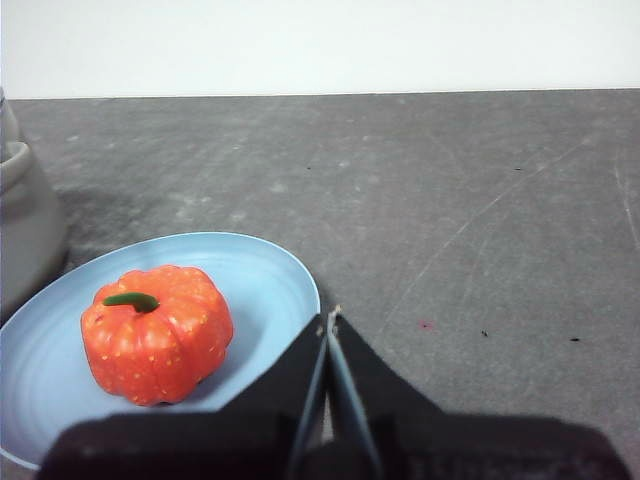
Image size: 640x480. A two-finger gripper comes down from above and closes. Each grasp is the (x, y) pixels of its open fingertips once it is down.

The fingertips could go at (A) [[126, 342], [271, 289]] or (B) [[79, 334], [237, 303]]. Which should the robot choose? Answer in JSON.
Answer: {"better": "B", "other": "finger_hits_object"}

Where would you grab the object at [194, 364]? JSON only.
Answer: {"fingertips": [[74, 360], [234, 296]]}

